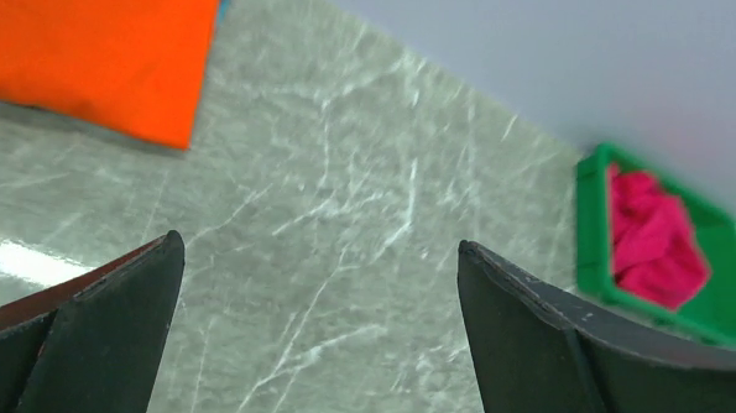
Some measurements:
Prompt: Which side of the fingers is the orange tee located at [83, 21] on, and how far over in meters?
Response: left by 0.226

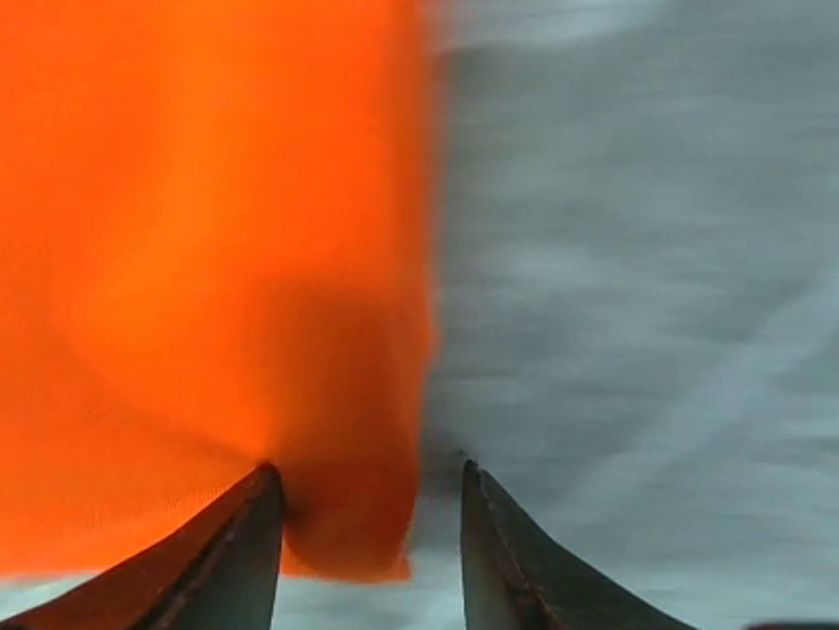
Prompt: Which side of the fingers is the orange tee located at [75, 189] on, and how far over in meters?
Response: left by 0.045

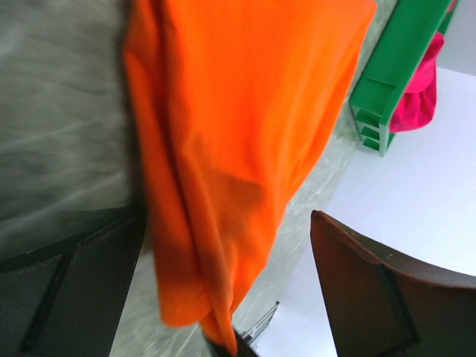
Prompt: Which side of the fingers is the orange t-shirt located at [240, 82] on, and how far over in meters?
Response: right by 0.007

